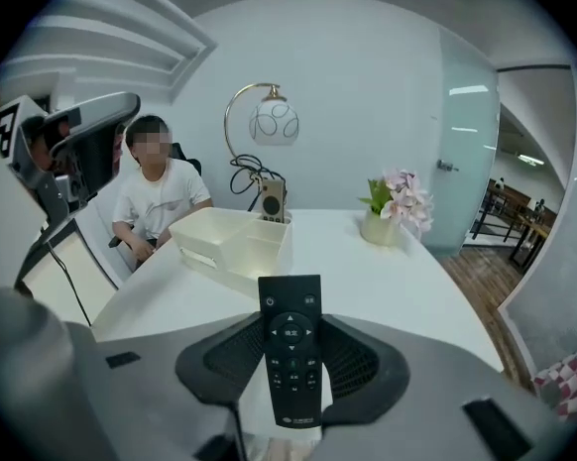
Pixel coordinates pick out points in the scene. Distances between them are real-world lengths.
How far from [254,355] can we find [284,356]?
0.077ft

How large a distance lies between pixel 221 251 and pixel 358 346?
0.672 feet

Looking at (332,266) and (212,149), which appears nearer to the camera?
(332,266)

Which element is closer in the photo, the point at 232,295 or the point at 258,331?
the point at 258,331

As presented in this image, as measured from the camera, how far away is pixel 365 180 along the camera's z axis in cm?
114.8

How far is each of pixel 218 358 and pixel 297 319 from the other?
5.7cm

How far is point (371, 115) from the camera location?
2.953ft

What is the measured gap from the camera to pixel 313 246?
1.216 ft

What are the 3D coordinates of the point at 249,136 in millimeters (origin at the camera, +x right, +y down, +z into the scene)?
(-321, -768, 1102)

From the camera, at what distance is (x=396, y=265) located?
0.949 feet

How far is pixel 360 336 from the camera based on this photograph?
0.061 m

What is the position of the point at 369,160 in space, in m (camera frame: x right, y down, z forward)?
(0.646, -0.578, 1.064)

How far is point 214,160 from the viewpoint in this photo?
1232mm

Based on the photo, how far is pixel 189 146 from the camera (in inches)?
46.62

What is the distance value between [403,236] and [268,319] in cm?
46.7

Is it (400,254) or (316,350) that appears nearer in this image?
(316,350)

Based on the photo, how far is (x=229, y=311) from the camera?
8.45 inches
